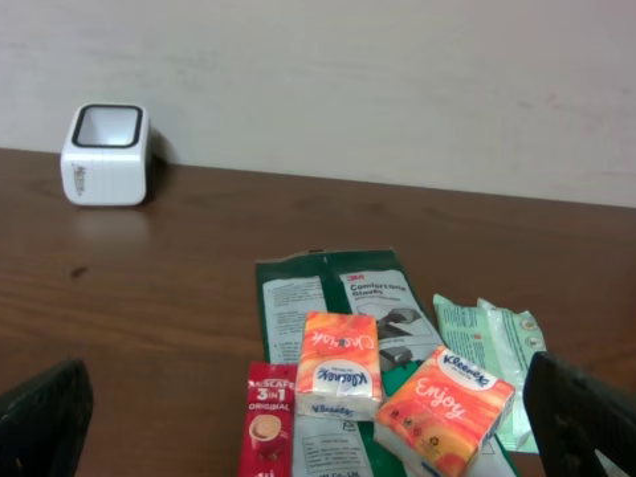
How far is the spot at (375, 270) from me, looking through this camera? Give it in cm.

40.1 cm

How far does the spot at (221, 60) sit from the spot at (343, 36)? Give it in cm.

15.6 cm

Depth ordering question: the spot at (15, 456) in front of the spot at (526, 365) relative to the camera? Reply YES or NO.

YES

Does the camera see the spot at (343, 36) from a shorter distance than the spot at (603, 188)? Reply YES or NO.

YES

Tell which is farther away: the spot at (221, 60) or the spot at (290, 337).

The spot at (221, 60)

